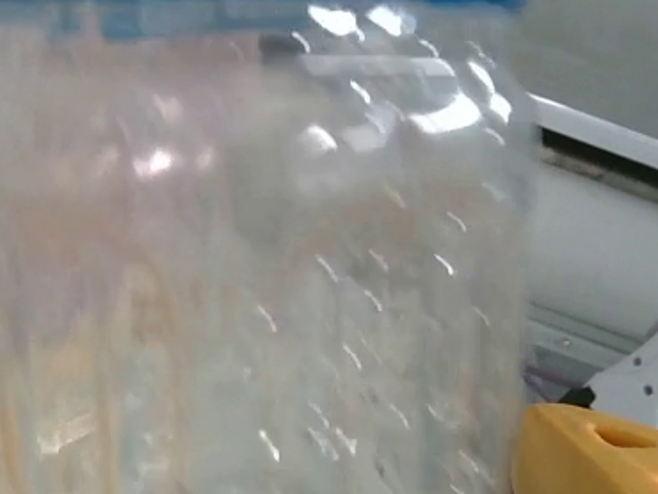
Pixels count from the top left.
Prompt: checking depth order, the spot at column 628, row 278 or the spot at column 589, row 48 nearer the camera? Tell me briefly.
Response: The spot at column 589, row 48 sits closer.

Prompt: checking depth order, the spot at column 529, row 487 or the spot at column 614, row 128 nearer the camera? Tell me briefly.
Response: The spot at column 529, row 487 sits closer.

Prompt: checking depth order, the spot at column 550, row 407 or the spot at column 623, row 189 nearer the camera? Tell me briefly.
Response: The spot at column 550, row 407 sits closer.

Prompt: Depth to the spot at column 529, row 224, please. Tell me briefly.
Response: I'd say 84.2 centimeters.

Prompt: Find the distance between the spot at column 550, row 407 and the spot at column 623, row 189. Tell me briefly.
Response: Around 77.1 centimeters, point to point.

